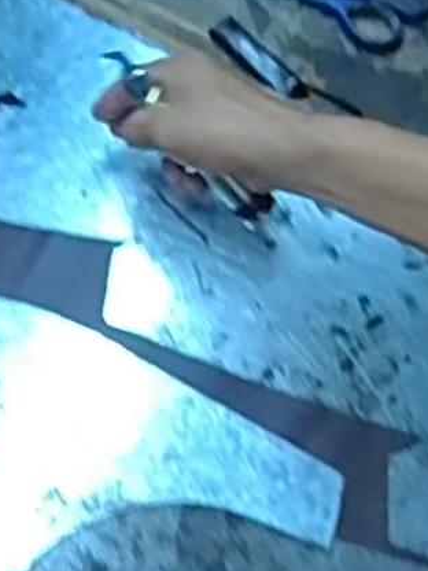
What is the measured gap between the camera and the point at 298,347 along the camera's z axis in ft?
1.92

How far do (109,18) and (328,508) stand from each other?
38.0cm

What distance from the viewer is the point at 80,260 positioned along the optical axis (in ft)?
1.99

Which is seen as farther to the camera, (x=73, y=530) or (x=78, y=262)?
(x=78, y=262)

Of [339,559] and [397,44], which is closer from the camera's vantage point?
[339,559]

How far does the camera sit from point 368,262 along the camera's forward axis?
612 millimetres

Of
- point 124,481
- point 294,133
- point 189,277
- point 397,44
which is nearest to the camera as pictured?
point 294,133

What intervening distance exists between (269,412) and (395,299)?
11.0 cm

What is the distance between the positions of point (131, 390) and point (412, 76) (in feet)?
1.05

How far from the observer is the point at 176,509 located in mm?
541

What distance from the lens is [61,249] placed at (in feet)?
2.00

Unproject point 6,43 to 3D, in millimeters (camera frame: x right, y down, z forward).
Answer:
(-152, -178, 667)

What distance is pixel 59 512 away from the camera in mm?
534

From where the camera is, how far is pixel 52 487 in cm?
54.0

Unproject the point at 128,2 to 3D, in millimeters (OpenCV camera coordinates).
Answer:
(-67, -222, 721)

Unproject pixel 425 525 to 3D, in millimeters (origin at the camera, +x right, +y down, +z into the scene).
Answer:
(118, 135, 544)

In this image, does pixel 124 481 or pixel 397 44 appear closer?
pixel 124 481

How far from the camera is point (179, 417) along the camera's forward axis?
22.01 inches

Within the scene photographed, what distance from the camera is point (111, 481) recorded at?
544mm

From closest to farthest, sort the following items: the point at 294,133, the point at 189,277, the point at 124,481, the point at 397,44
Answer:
the point at 294,133 → the point at 124,481 → the point at 189,277 → the point at 397,44

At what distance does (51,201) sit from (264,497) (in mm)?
238

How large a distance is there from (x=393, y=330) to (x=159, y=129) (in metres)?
0.19
